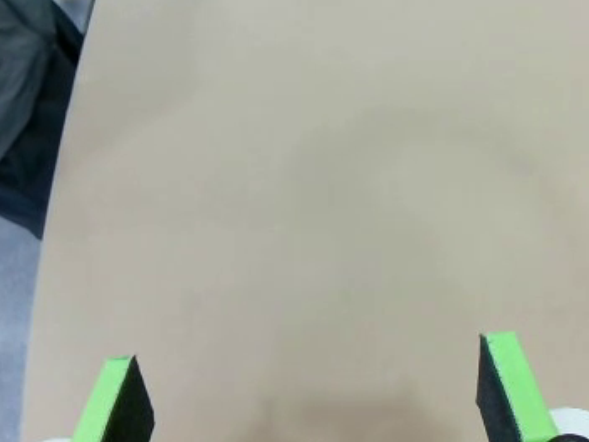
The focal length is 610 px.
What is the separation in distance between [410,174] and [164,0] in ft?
1.03

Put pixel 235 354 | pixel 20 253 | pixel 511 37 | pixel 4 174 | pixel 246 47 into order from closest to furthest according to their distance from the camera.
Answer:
pixel 235 354
pixel 511 37
pixel 246 47
pixel 4 174
pixel 20 253

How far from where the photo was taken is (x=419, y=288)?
46.4 cm

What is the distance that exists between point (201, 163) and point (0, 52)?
0.33 m

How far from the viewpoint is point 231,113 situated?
538mm

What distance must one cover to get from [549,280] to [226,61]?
1.135 ft

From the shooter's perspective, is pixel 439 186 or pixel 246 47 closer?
pixel 439 186

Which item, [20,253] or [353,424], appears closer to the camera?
[353,424]

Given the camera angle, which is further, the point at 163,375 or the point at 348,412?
the point at 163,375

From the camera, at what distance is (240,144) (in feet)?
1.73

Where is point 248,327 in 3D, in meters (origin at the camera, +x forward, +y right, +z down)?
(0.481, -0.037, 0.085)

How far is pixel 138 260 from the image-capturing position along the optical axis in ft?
1.69

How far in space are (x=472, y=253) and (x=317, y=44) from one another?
0.773 feet

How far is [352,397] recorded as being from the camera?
0.45 meters

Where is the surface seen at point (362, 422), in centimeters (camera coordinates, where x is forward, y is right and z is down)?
(44.3, 5.1, 15.3)

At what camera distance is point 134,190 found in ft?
1.75

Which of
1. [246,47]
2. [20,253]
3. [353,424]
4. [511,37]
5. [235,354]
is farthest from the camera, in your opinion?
[20,253]

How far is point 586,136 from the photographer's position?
1.542 feet

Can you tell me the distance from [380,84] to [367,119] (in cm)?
3.6

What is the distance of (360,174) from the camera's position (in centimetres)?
49.9

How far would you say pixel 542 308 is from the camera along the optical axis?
1.444 feet

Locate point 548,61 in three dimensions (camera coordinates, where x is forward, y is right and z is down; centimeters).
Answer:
(49.5, 22.5, -14.0)

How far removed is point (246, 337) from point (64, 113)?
0.47 m
